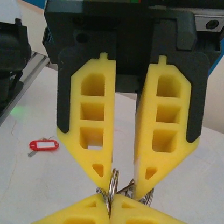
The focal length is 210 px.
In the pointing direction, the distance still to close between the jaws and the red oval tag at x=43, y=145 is 23.5 cm.
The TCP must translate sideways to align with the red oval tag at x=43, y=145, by 11.2 cm left.
